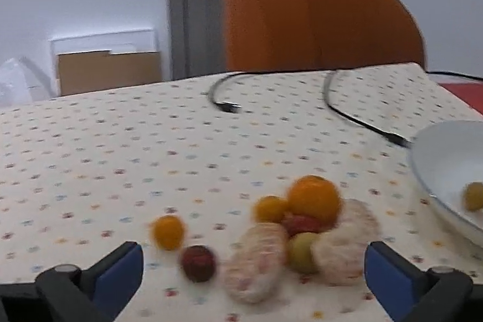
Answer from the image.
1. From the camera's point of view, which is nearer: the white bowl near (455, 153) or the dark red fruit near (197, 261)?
the dark red fruit
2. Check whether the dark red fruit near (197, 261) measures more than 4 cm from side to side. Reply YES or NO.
NO
